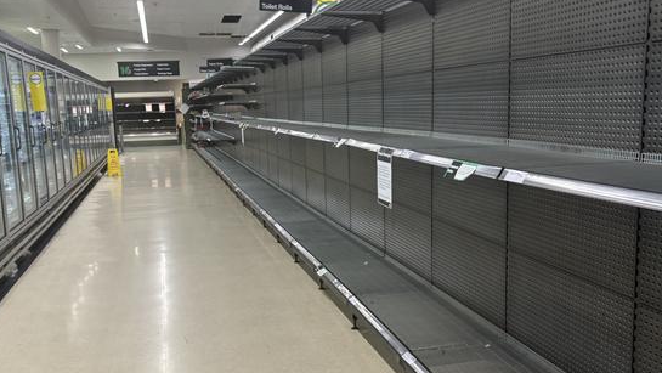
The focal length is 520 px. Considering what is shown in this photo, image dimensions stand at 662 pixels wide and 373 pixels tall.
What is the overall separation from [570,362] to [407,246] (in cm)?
172

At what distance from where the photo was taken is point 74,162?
10478mm

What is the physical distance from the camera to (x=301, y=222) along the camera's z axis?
5.90 m

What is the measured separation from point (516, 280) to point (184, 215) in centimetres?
591

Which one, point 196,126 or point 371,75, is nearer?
point 371,75

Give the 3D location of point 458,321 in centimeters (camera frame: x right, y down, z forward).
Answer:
(75, 80, 314)

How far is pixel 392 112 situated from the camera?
14.1ft

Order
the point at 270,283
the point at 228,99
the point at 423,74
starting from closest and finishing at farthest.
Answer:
the point at 423,74 → the point at 270,283 → the point at 228,99

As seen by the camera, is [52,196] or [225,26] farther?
[225,26]

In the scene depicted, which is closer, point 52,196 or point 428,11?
point 428,11

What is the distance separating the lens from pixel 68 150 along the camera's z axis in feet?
32.3

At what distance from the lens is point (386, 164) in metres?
3.39

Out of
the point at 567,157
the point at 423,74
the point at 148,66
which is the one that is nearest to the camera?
the point at 567,157

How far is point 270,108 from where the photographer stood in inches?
365

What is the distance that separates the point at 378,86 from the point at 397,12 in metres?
0.69

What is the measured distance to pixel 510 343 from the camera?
112 inches

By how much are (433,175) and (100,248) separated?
424 cm

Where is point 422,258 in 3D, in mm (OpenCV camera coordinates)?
(656, 516, 3813)

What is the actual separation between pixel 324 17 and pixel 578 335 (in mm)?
3223

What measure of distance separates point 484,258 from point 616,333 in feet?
3.13

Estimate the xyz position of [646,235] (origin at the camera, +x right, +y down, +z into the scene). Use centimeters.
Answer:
(117, 18, 199)

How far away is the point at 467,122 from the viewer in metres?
3.25

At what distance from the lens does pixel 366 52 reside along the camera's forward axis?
15.6ft
